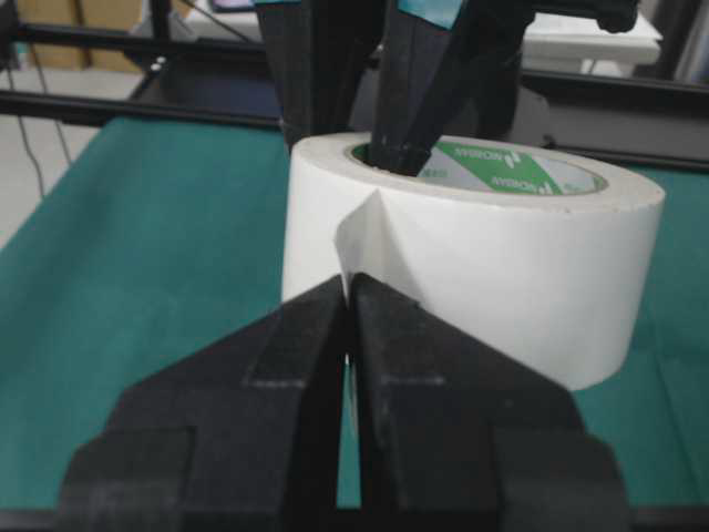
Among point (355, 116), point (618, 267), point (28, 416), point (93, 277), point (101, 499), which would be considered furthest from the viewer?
point (355, 116)

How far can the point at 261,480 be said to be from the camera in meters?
0.065

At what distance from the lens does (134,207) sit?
0.527 meters

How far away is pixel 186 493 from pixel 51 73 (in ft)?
8.266

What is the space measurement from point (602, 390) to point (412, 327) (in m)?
0.341

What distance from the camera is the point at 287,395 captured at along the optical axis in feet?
0.252

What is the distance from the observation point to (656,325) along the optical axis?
455mm

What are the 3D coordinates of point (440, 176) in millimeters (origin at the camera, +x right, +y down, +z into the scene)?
(26, -29, 209)

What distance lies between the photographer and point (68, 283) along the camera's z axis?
0.464 meters

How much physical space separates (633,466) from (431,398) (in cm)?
33.7

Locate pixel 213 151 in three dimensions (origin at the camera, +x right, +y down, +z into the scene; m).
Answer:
(-0.113, -0.103, 0.586)

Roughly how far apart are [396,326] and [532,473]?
0.044 m

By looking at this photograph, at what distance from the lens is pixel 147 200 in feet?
1.753

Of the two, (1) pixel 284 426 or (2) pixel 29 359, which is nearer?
(1) pixel 284 426

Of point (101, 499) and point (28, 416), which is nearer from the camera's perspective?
point (101, 499)

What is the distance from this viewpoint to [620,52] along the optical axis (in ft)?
2.798

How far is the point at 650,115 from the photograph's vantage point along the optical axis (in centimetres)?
66.5

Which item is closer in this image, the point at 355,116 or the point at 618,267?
the point at 618,267

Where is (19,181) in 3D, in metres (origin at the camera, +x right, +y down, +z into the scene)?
(-0.852, -0.246, 1.838)

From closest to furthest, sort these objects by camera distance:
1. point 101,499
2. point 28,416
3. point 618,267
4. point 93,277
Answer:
point 101,499, point 618,267, point 28,416, point 93,277

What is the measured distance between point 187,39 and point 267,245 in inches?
12.16

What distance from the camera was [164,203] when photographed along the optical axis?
53.2 centimetres
